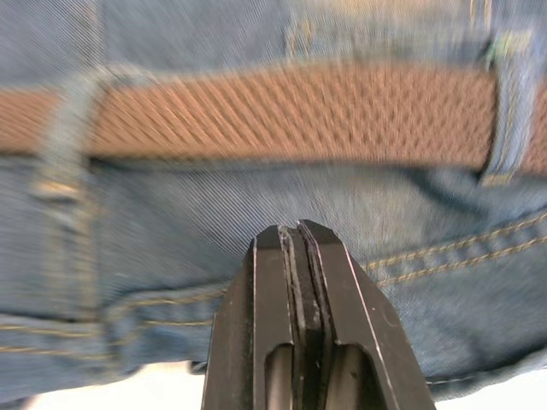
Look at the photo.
<question>what depth is the spot at 223,153 at
[A] 104mm
[B] 23mm
[C] 49mm</question>
<answer>A</answer>
<question>what depth is the spot at 322,381 at
[A] 62mm
[B] 15mm
[C] 30mm</question>
<answer>A</answer>
<question>what depth is the spot at 87,366 at
[A] 108mm
[B] 65mm</question>
<answer>A</answer>
<question>what depth is the spot at 146,179 at
[A] 54mm
[B] 113mm</question>
<answer>B</answer>
